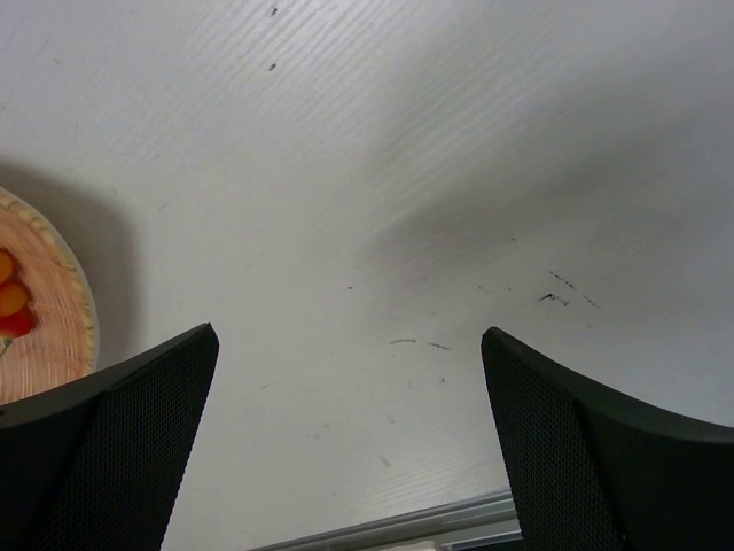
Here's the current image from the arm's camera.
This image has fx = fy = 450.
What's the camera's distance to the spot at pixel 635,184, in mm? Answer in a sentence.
From the viewpoint of this photo, the spot at pixel 635,184 is 190mm away.
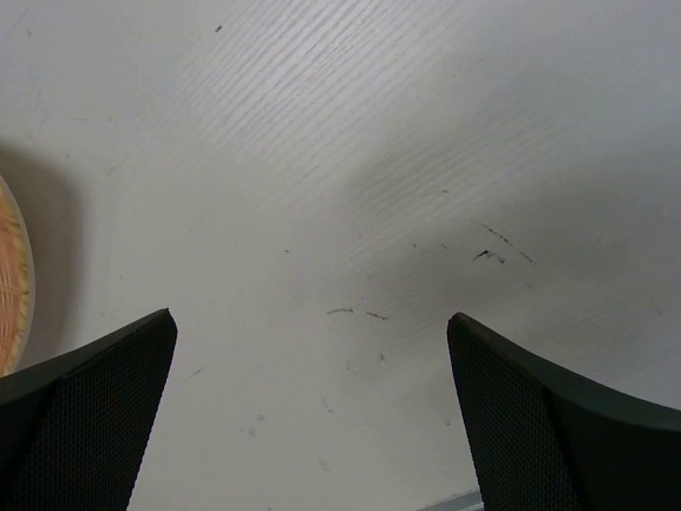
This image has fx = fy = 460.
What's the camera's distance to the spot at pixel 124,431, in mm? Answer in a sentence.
From the viewpoint of this photo, the spot at pixel 124,431 is 111mm away.
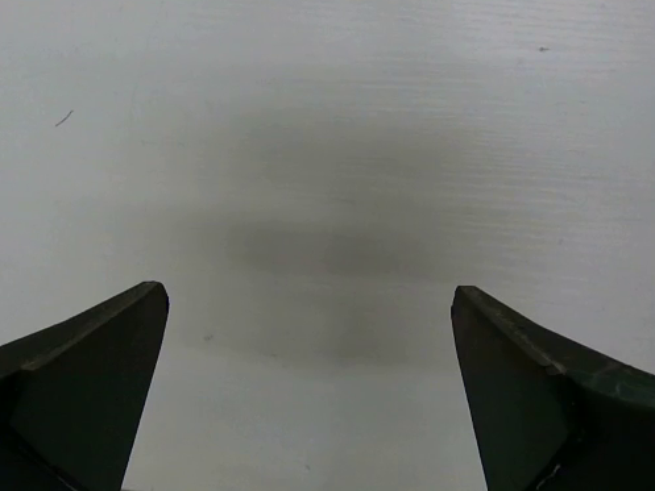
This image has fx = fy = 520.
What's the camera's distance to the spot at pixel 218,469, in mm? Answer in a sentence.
From the viewpoint of this photo, the spot at pixel 218,469 is 333mm away.
